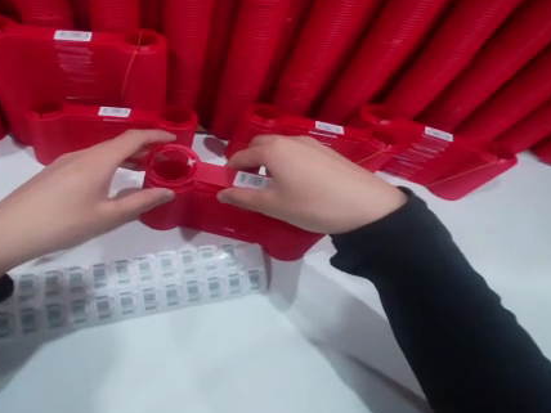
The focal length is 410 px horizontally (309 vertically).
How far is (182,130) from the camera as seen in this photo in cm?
32.4

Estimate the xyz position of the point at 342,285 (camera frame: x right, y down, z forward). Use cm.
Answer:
(5.1, 8.0, 37.2)

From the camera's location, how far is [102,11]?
9.97 inches

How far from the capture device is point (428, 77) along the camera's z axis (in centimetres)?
38.4

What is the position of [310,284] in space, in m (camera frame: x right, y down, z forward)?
(0.025, 0.079, 0.365)

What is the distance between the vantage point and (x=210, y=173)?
0.286m

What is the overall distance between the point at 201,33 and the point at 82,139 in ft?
0.530

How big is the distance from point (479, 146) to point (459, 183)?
59 mm

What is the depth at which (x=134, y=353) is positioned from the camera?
0.303m

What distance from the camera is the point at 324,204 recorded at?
0.227 m

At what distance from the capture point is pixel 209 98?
396 mm

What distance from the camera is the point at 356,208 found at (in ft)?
0.727

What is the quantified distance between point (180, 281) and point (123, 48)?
232mm

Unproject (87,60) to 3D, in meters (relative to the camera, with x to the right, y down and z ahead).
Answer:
(-0.145, -0.147, 0.275)

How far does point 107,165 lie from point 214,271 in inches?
5.61

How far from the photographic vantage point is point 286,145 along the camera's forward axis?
24.2 cm
